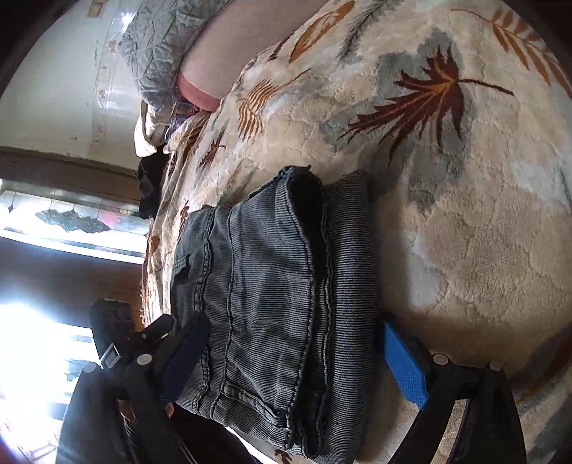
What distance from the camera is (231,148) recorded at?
9.49 inches

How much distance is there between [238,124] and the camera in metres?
0.247

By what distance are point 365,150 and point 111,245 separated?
4.534ft

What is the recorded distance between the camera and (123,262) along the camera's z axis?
100.2 centimetres

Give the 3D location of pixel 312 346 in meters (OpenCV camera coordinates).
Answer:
(0.011, 0.045, 0.097)

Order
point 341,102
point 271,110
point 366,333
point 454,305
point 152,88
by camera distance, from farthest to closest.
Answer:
1. point 152,88
2. point 271,110
3. point 341,102
4. point 366,333
5. point 454,305

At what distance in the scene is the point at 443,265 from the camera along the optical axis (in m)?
0.073

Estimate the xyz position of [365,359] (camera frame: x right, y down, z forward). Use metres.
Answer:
(0.034, 0.049, 0.087)

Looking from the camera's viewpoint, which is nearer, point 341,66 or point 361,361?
point 361,361

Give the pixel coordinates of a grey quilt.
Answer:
(161, 39)

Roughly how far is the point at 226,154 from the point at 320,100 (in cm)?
16.1

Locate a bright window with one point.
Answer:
(36, 338)

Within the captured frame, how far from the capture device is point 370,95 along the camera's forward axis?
0.098 meters

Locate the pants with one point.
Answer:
(271, 268)

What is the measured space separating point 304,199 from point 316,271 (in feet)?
0.117

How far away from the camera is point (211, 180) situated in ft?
0.890

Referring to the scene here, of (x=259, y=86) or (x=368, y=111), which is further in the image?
(x=259, y=86)

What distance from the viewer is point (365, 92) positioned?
10.1 centimetres

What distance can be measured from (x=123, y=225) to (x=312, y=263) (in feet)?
4.550

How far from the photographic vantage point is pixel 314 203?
0.106 meters
